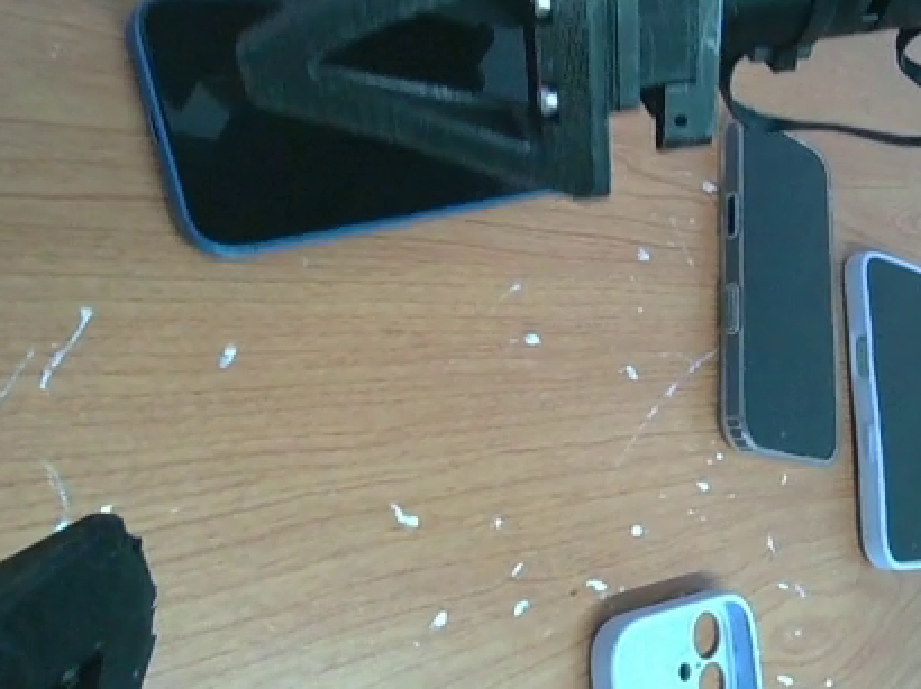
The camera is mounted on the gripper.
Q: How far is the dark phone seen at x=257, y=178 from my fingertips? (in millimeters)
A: 169
